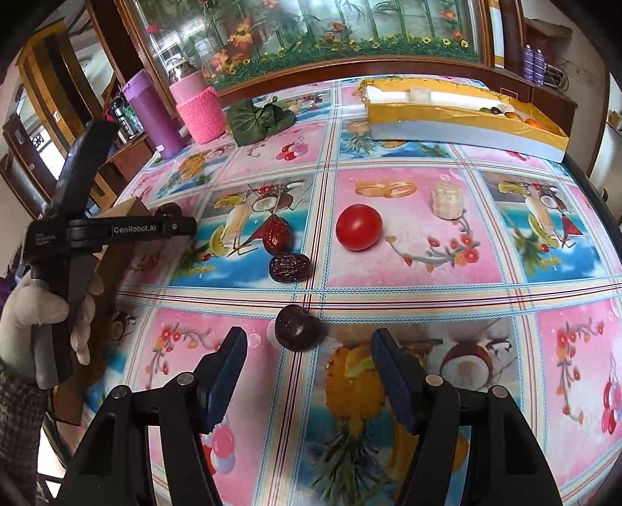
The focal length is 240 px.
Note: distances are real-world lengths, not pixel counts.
point (378,195) → point (400,201) length: 0.8 inches
estimated depth of point (430,308): 5.0 inches
point (400,201) depth value: 7.3 inches
true distance point (137,364) to point (283,279): 5.8 inches
dist point (174,195) to point (363,275): 11.3 inches
measured depth of point (378,195): 7.6 inches
point (174,195) depth value: 11.7 inches
point (137,364) camera depth: 5.7 inches
